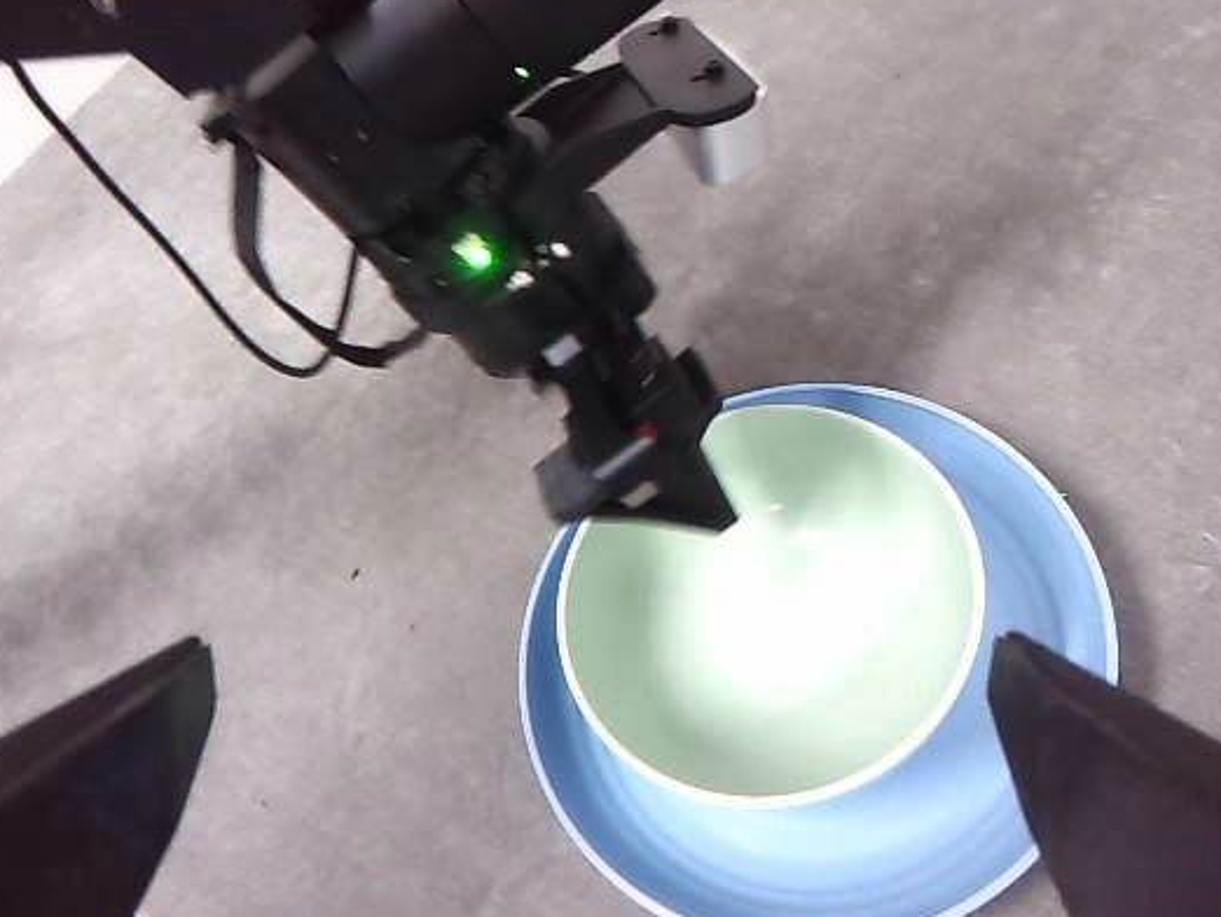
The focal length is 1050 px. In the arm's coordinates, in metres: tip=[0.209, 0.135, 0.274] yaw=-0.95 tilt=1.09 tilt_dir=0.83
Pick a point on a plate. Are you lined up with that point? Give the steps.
Plate: pixel (948, 822)
Spot straight below the gripper: below the picture
Error right in the picture ~ 0.022 m
Error up in the picture ~ 0.055 m
Picture right, in the arm's axes = (cos(yaw), sin(yaw)) = (cos(-0.95), sin(-0.95)) = (0.582, -0.813)
Picture up, in the arm's axes = (-sin(yaw), cos(yaw)) = (0.813, 0.582)
Move = error right * picture right + error up * picture up = 0.022 * (0.582, -0.813) + 0.055 * (0.813, 0.582) = (0.058, 0.014) m
New position = tip + move = (0.209, 0.135) + (0.058, 0.014) = (0.267, 0.149) m
Length of the move = sqrt(0.058**2 + 0.014**2) = 0.060 m
Lined up (within 0.02 m)? 0.060 >= 0.02, so no
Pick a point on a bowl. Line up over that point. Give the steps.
Bowl: pixel (770, 607)
Spot straight below the gripper: below the picture
Error right in the picture ~ -0.024 m
Error up in the picture ~ 0.134 m
Picture right, in the arm's axes = (cos(yaw), sin(yaw)) = (cos(-0.95), sin(-0.95)) = (0.582, -0.813)
Picture up, in the arm's axes = (-sin(yaw), cos(yaw)) = (0.813, 0.582)
Move = error right * picture right + error up * picture up = -0.024 * (0.582, -0.813) + 0.134 * (0.813, 0.582) = (0.095, 0.098) m
New position = tip + move = (0.209, 0.135) + (0.095, 0.098) = (0.304, 0.233) m
Length of the move = sqrt(0.095**2 + 0.098**2) = 0.136 m
Already lined up (within 0.02 m)? 0.136 >= 0.02, so no
